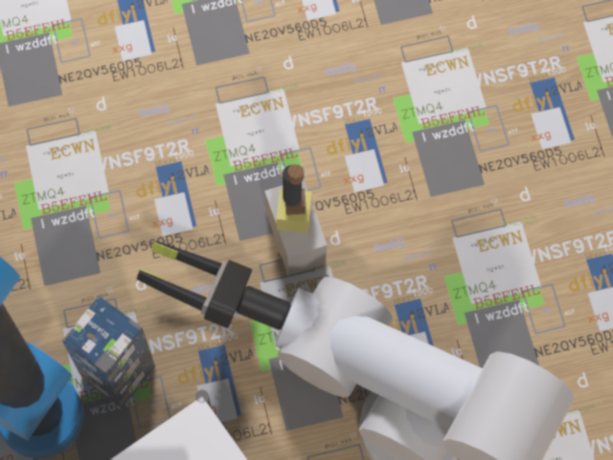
[INFO] the box located at x=109, y=352 depth from viewpoint (cm): 195
[INFO] the cylinder located at x=290, y=190 depth (cm): 200
[INFO] estimated 3D distance, the cylinder located at x=290, y=190 to the box located at x=109, y=352 (cm): 31
[INFO] straight-line distance the spot at x=32, y=447 to the spot at x=107, y=152 (cm): 44
[INFO] the spot at x=482, y=199 range from camera (cm): 223
